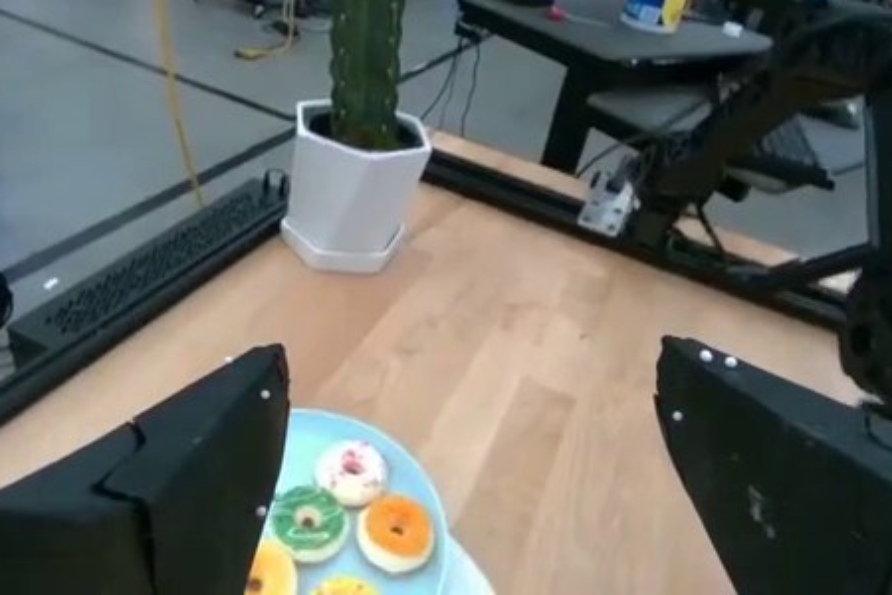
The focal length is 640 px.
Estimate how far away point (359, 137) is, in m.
0.61
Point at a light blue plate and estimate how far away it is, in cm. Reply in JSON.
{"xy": [320, 429], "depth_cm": 46.6}
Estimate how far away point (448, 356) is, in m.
0.58
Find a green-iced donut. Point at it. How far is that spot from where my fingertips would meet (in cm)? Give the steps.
Where the fingertips would meet: at (467, 356), depth ≈ 11.0 cm
Green-iced donut: at (308, 514), depth ≈ 40.6 cm
Ahead = object depth - fingertip depth = 40.6 - 11.0 = 29.6 cm
Right of the fingertips ≈ -7.3 cm
Down from the fingertips ≈ 15.2 cm
Straight-line distance = √(ahead² + right² + down²) = √(29.6² + (-7.3)² + 15.2²) = 34.1 cm
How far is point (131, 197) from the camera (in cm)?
220.8
